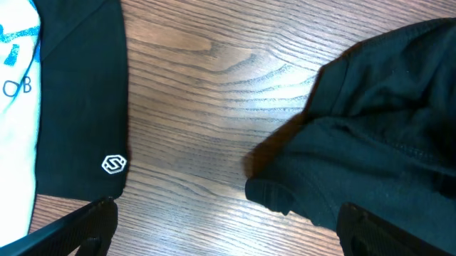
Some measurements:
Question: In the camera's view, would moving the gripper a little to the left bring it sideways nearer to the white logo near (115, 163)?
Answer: yes

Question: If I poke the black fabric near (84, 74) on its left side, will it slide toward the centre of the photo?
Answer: yes

